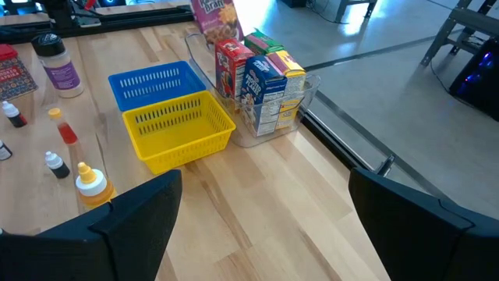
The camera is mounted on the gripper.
Q1. The yellow-capped bottle at [96, 187] never gets reached by a sideways scan starting at the image centre if the scan goes which way, left or right?
A1. Right

Q2. If a rail moved the gripper sideways until it reached the yellow-capped bottle at [96, 187], would it carry the gripper right or left in the camera image?
A2. Left

